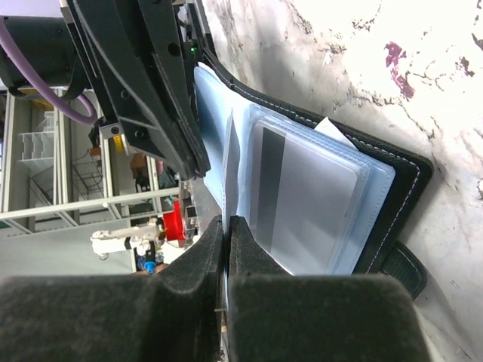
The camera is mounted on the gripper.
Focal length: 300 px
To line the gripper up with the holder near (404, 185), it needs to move 2.5 in right.
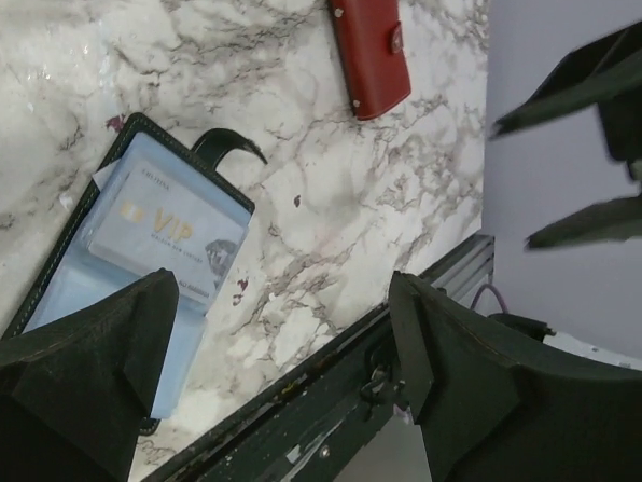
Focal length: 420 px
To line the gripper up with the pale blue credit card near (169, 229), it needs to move 2.6 in left.
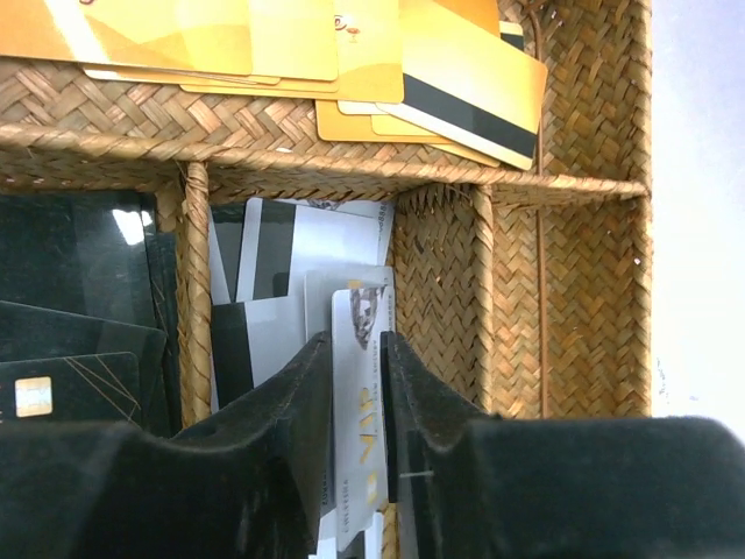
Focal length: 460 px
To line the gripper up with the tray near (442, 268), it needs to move 1.2 in right.
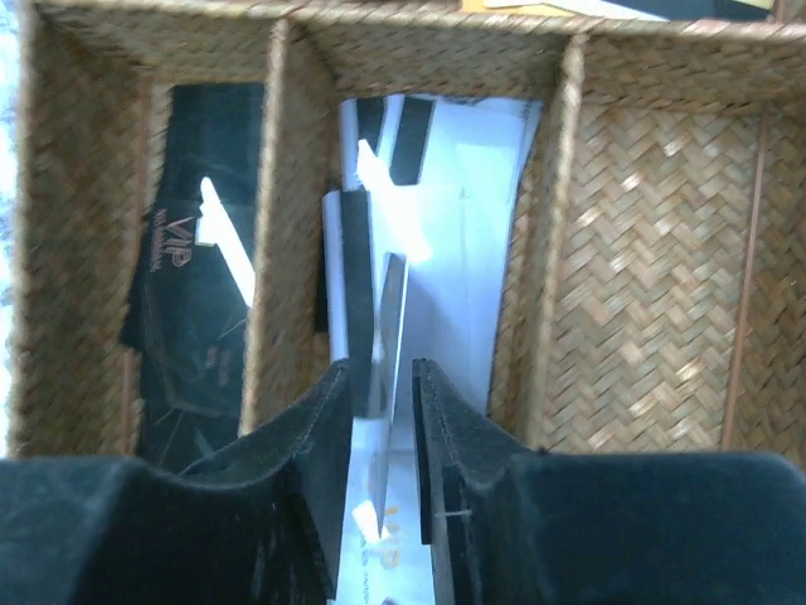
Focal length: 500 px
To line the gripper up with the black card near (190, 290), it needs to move 3.3 in left.
